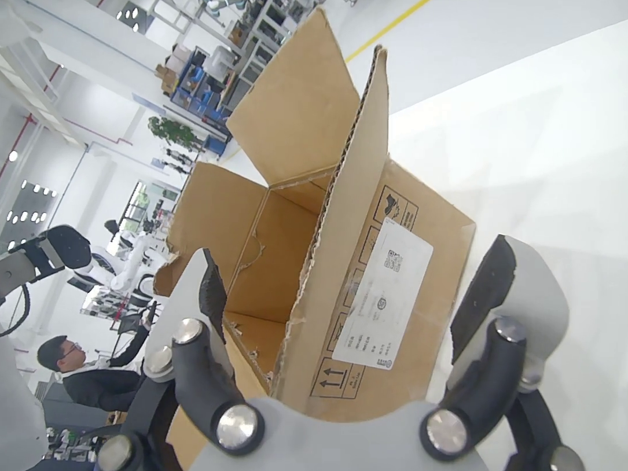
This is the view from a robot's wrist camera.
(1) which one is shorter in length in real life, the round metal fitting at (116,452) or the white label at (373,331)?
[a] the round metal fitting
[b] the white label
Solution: a
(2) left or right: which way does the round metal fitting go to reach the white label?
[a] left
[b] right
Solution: b
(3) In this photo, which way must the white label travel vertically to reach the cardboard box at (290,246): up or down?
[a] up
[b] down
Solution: a
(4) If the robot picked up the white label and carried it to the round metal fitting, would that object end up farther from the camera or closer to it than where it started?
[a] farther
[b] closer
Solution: b
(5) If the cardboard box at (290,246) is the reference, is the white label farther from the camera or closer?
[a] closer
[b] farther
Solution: a
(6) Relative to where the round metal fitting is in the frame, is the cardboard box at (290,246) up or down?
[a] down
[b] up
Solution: b
